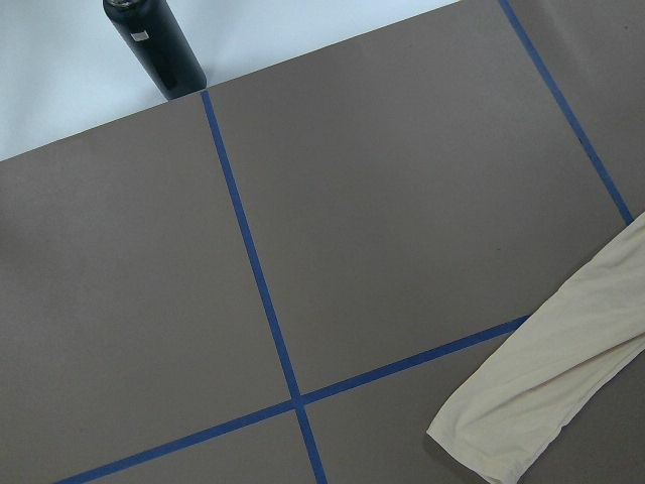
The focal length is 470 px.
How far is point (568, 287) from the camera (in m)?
0.487
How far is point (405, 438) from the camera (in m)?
0.464
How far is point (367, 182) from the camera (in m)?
0.544
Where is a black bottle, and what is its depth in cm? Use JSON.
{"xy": [146, 24], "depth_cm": 55.3}
